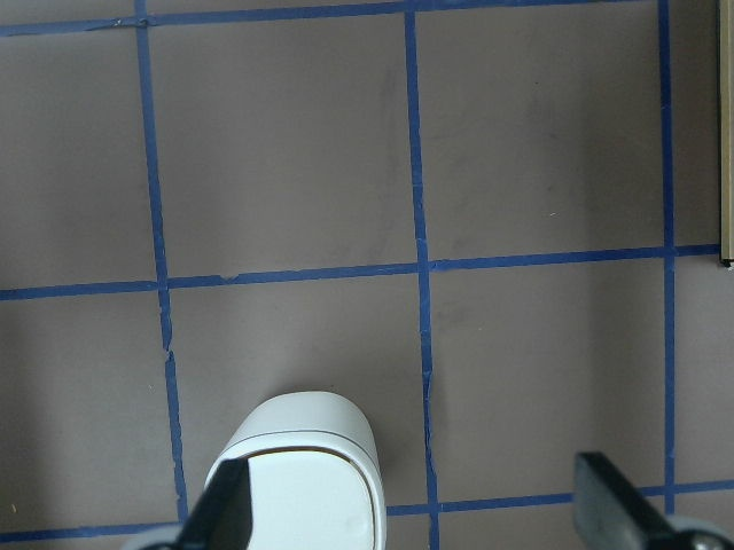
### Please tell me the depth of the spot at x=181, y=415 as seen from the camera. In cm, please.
50.6 cm

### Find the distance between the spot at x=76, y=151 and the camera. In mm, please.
475 mm

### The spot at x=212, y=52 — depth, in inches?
18.6 in

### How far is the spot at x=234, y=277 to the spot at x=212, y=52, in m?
0.203 m

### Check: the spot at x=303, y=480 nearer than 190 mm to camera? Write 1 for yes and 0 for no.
0

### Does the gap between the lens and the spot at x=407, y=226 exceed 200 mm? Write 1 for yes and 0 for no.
1

